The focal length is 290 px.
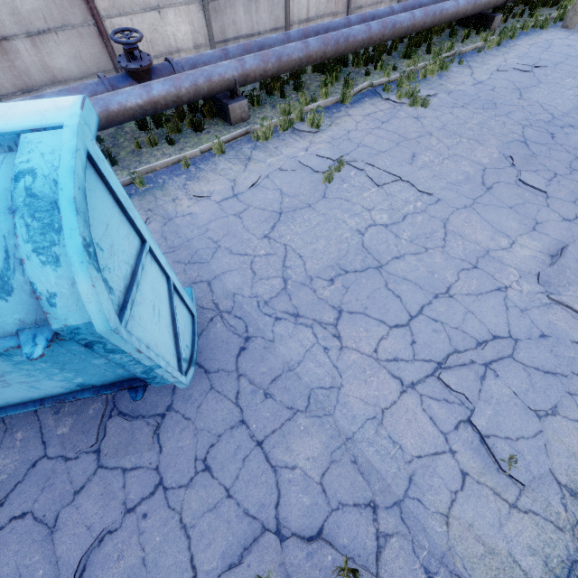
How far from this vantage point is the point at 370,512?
292 centimetres

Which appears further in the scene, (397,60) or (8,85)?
(397,60)

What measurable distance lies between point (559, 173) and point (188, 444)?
8.65 meters

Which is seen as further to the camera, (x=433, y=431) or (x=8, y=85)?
(x=8, y=85)

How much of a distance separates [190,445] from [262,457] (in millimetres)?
842

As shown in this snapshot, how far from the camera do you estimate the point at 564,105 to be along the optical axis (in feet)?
26.5

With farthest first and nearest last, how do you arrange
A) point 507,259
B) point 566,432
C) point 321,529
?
1. point 507,259
2. point 566,432
3. point 321,529

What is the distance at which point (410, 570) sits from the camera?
267cm

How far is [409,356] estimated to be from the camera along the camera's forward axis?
3.88 meters

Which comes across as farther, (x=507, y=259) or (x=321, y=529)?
(x=507, y=259)

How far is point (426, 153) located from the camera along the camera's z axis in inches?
267

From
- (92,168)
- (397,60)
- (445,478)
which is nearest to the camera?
(92,168)

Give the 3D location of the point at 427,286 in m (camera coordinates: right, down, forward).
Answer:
(2.18, -0.04, 4.54)

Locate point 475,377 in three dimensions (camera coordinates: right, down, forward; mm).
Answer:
(2377, 1134, 3684)

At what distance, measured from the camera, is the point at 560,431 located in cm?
332

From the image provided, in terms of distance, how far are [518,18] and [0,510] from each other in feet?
73.1

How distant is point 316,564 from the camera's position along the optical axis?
8.75 feet

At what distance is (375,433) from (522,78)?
1209 cm

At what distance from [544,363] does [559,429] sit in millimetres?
795

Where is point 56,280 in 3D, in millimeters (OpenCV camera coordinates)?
(-1380, -51, 1715)

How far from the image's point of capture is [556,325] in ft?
13.5

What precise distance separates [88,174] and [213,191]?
13.8ft

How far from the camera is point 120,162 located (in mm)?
6781
